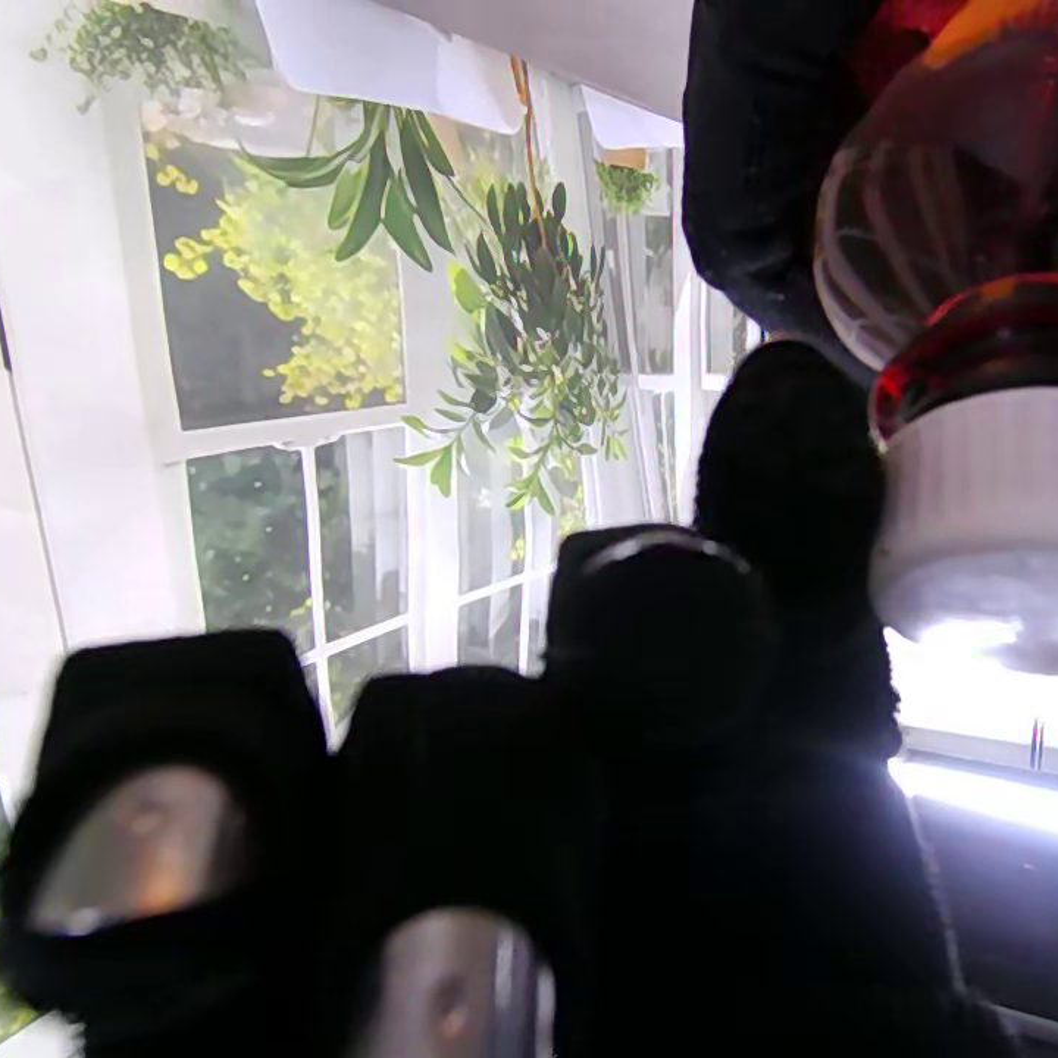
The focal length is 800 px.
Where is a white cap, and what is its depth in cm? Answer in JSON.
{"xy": [1048, 545], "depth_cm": 8.5}
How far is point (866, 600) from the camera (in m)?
0.097
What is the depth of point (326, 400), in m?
0.589
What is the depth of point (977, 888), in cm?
231.9
